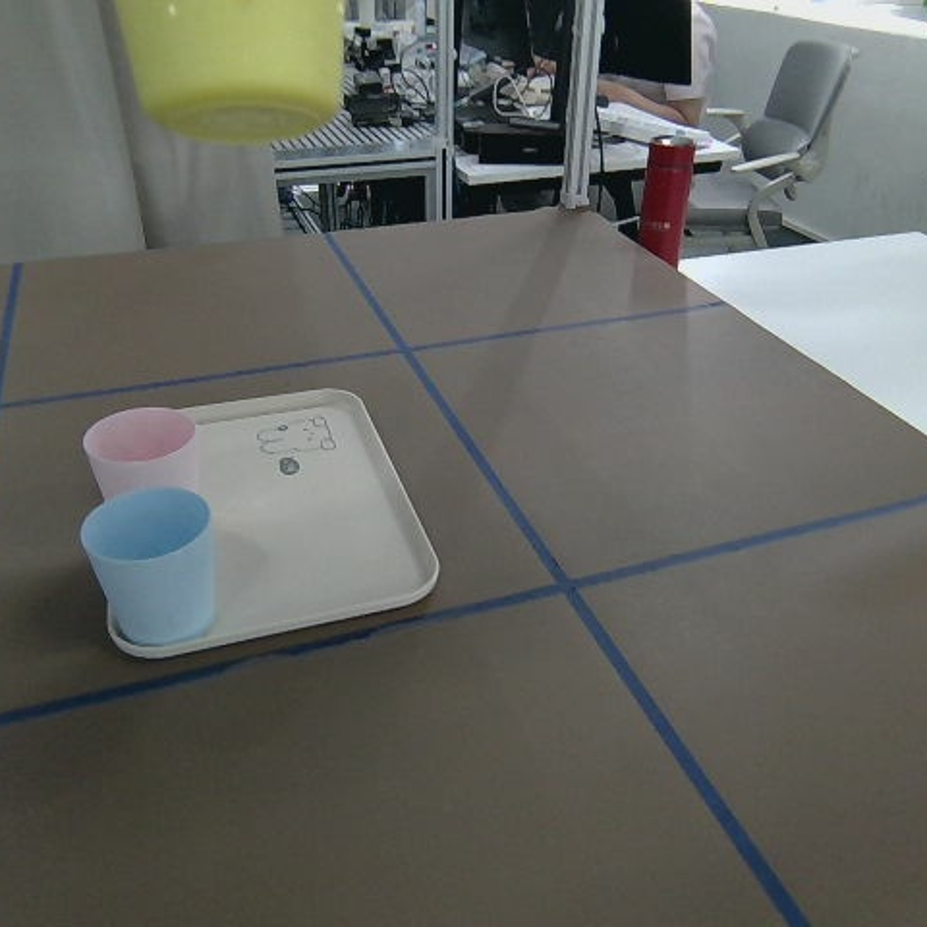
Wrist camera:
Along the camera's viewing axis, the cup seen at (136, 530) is 57 cm out.
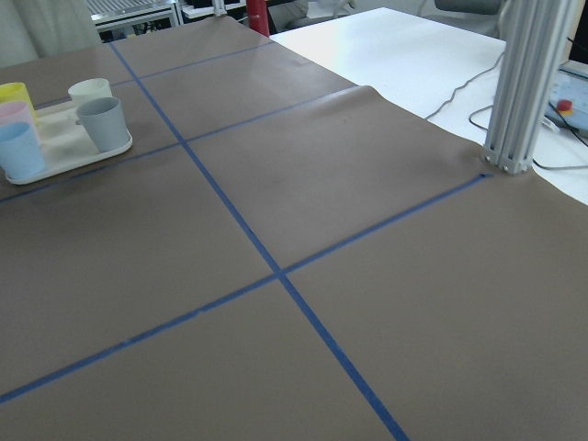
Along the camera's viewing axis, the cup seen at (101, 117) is 73 cm out.
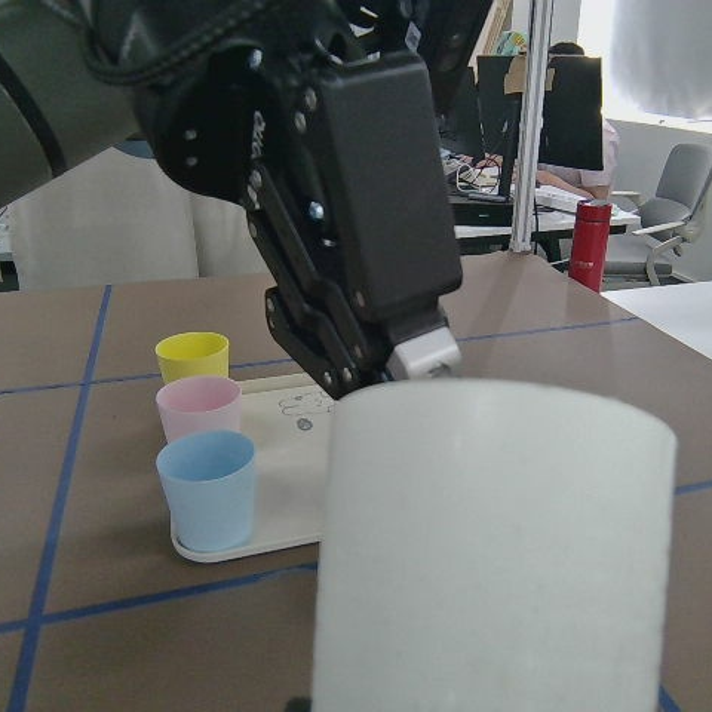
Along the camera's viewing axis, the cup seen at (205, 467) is 58 cm out.
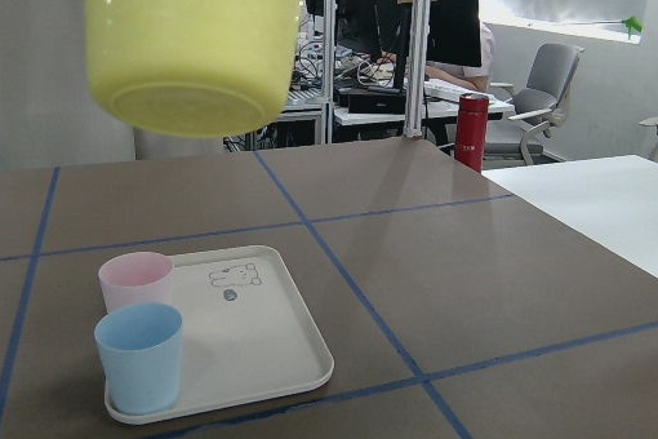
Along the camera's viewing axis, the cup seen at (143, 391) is 53 cm out.
